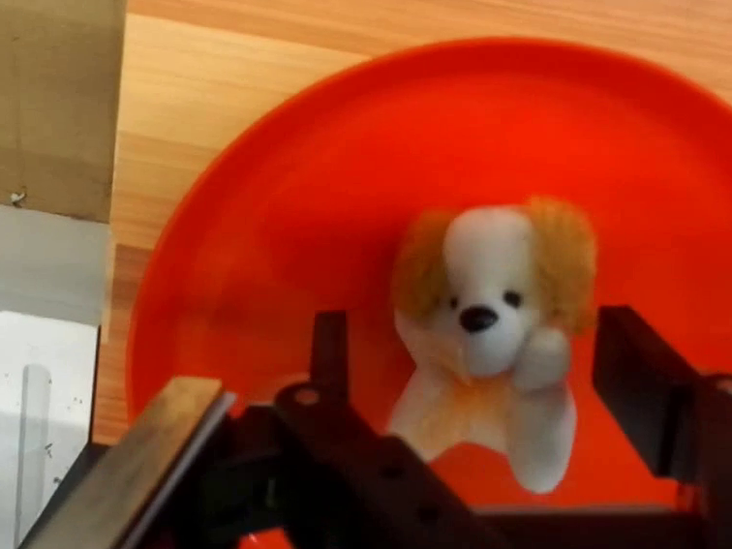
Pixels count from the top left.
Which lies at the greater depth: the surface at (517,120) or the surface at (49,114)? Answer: the surface at (49,114)
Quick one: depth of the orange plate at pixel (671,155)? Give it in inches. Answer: 7.0 inches
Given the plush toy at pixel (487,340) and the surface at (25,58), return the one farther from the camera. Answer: the surface at (25,58)
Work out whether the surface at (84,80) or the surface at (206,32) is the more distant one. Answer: the surface at (84,80)
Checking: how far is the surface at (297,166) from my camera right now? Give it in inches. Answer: 7.3 inches
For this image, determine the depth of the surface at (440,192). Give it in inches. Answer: 7.4 inches
